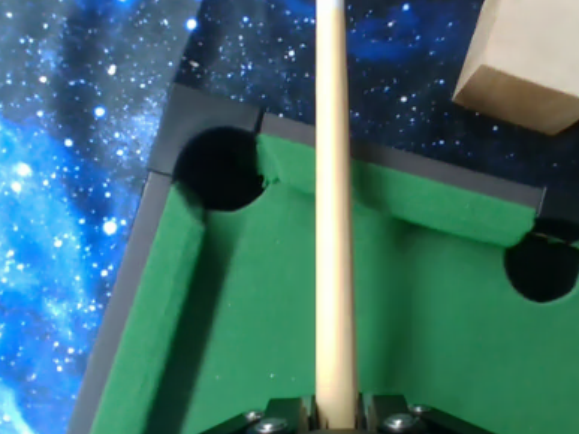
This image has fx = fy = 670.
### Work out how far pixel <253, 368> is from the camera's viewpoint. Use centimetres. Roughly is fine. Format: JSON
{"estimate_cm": 28}

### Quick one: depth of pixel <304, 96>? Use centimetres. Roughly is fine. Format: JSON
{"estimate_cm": 35}

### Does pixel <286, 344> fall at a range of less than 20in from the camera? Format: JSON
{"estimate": true}

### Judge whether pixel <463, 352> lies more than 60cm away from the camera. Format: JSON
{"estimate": false}

